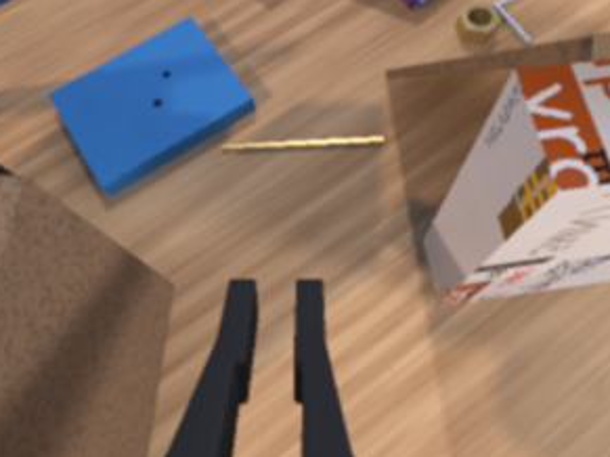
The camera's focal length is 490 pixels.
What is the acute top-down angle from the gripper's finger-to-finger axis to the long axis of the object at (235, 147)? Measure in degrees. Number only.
1
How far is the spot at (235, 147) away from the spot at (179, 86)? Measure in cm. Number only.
4.5
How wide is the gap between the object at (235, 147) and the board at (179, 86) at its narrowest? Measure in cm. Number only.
0.9
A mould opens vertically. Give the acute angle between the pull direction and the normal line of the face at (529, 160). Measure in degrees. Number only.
90
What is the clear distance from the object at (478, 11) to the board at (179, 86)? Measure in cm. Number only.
11.8
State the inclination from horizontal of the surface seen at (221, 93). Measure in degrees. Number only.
0
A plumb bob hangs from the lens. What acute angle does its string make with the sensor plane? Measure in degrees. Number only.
70
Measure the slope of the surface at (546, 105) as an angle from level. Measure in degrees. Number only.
0
